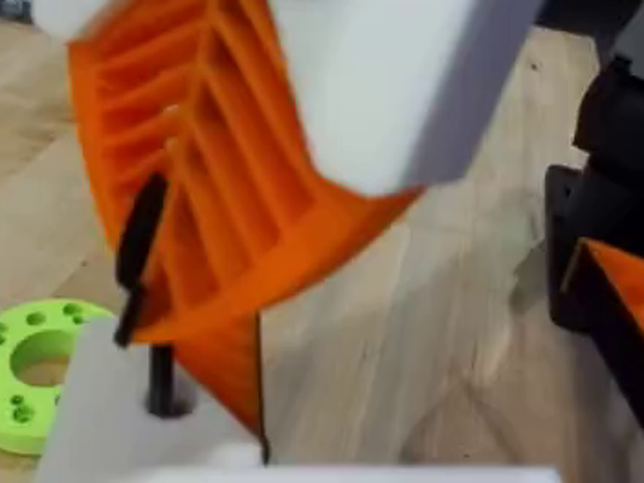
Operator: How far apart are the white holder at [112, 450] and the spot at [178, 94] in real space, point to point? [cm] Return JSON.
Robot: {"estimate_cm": 7.2}
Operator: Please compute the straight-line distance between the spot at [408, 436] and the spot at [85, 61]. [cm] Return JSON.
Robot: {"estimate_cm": 26.4}
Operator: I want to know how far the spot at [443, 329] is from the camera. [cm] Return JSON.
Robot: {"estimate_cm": 41.4}
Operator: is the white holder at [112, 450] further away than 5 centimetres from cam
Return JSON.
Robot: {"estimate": true}
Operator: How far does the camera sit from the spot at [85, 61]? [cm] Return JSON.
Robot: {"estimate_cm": 14.5}
